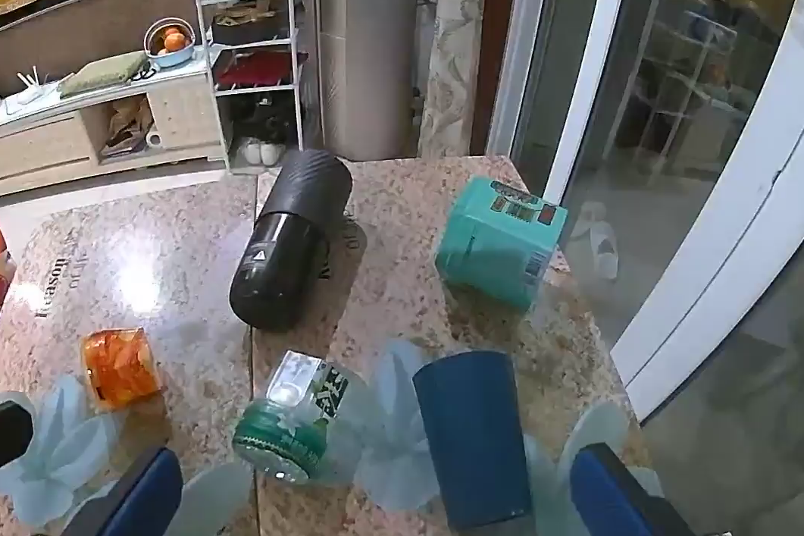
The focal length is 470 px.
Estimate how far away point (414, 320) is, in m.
0.43
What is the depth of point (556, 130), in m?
1.67
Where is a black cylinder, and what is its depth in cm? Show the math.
Position in the image: (299, 216)
Edge pixels: (255, 224), (326, 254)
Size in the image = sqrt((326 - 255)**2 + (254 - 224)**2) = 77 px
Physical size ~ 7.0 cm
Depth = focal length * physical size / size in the image = 470 * 7.0 / 77 = 42.7 cm
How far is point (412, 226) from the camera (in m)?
0.51
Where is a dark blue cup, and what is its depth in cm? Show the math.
Position in the image: (468, 394)
Edge pixels: (430, 449), (521, 427)
Size in the image = sqrt((521 - 430)**2 + (449 - 427)**2) = 94 px
Physical size ~ 6.6 cm
Depth = focal length * physical size / size in the image = 470 * 6.6 / 94 = 33.0 cm
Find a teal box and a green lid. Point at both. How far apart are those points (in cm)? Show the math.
Teal box: at (497, 247), depth ~ 37.5 cm
Green lid: at (283, 446), depth ~ 29.3 cm
Offset in the image plane ~ 21.5 cm
Depth offset = 37.5 - 29.3 = 8.2 cm
Straight-line distance = sqrt(offset in the image plane**2 + depth offset**2) = sqrt(21.5**2 + 8.2**2) = 23.0 cm
